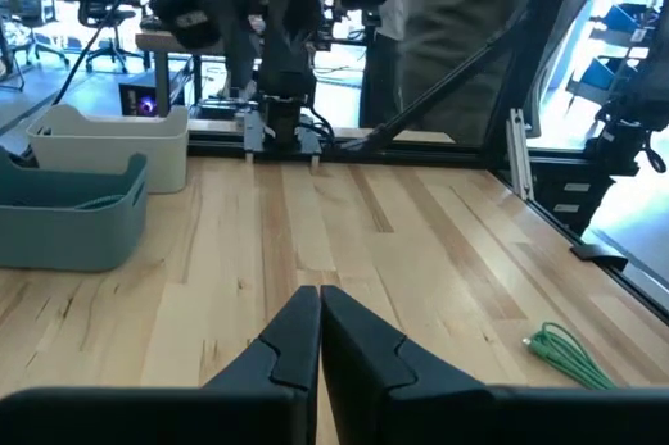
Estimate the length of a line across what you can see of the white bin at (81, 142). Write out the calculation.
True size ≈ 18.2 cm
Edges: (31, 147), (186, 150)
Apparent size = sqrt((186 - 31)^2 + (150 - 147)^2) = 155 px
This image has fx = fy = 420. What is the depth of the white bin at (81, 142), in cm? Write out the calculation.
Distance = focal length * true size / apparent size = 420 * 18.2 / 155 = 49.3 cm
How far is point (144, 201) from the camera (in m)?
0.454
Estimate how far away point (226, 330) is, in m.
0.369
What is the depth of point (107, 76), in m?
3.868
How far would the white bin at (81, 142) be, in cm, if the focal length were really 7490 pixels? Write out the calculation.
Distance = focal length * true size / apparent size = 7490 * 18.2 / 155 = 879.5 cm
